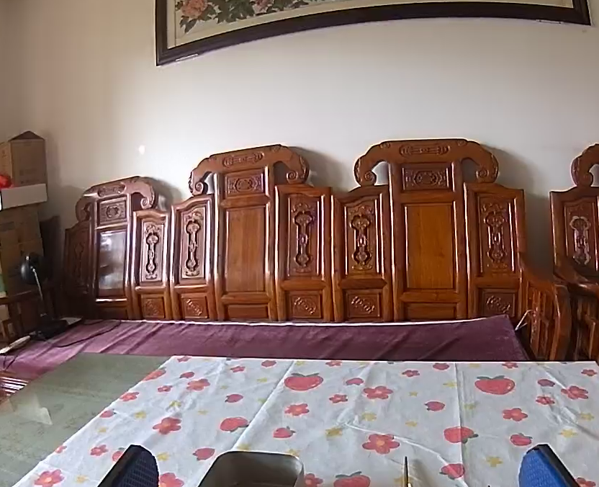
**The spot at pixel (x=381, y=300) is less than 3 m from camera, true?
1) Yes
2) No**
1

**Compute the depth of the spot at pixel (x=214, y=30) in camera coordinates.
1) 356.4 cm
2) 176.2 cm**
2

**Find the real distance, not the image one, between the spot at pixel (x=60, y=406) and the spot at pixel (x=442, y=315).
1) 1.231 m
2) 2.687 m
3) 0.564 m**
1

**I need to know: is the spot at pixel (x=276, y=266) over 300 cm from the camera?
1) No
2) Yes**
1

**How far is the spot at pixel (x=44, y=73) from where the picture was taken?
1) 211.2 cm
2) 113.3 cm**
1

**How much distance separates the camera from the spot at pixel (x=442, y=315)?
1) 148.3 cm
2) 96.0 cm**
1

